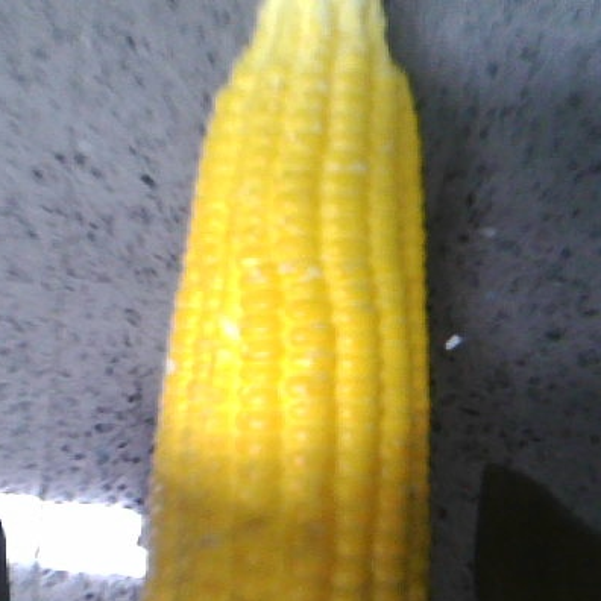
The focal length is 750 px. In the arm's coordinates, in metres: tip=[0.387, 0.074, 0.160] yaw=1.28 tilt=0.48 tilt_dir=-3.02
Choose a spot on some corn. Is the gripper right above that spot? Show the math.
Corn: at (289, 409)
Going straight down, the gripper lands at: (251, 552)
Offset right in the image ≈ 0.007 m
Offset up in the image ≈ 0.022 m
Image right, in the arm's axes = (cos(yaw), sin(yaw)) = (cos(1.28), sin(1.28)) = (0.287, 0.958)
Image up, in the arm's axes = (-sin(yaw), cos(yaw)) = (-0.958, 0.287)
Move = offset right × image right + offset up × image up = 0.007 × (0.287, 0.958) + 0.022 × (-0.958, 0.287) = (-0.019, 0.013) m
Goal = tip + move = (0.387, 0.074) + (-0.019, 0.013) = (0.368, 0.087) m
Distance to move = √((-0.019)² + 0.013²) = 0.023 m
Lined up (within 0.02 m)? 0.023 ≥ 0.02, so no
